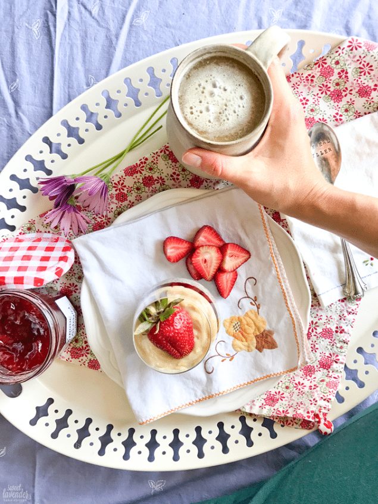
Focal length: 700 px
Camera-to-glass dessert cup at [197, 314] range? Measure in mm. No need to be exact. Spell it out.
five hundred eighty-five millimetres
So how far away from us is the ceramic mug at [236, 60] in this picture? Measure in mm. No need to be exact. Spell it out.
five hundred twenty-six millimetres
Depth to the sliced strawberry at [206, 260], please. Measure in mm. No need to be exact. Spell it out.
six hundred four millimetres
